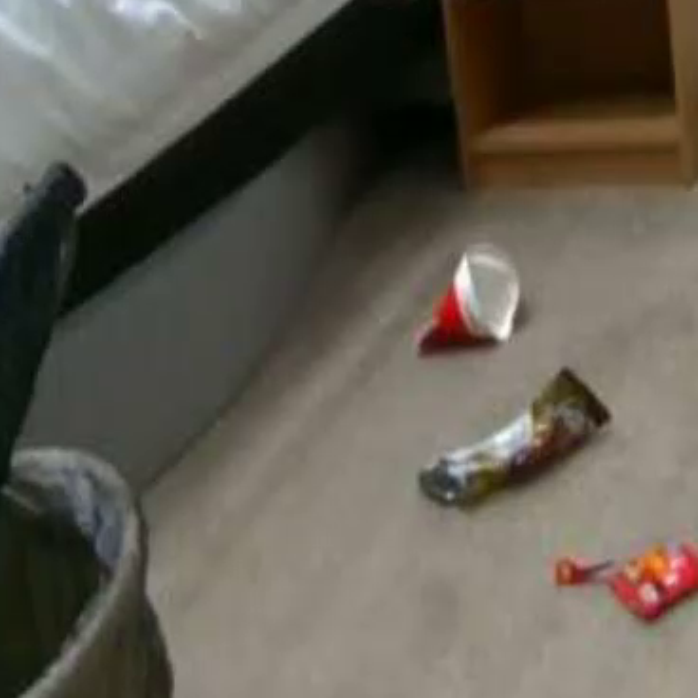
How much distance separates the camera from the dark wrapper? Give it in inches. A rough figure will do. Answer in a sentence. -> The range from the camera to the dark wrapper is 37 in.
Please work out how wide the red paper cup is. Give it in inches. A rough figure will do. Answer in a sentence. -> A gripper closing on the red paper cup needs an opening of about 4 in.
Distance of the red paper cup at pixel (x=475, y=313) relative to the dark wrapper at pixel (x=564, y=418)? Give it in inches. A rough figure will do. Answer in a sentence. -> The actual distance between the dark wrapper at pixel (x=564, y=418) and the red paper cup at pixel (x=475, y=313) is close to 9 in.
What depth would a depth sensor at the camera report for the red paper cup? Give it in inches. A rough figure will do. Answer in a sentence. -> The red paper cup is at a depth of 46 in.
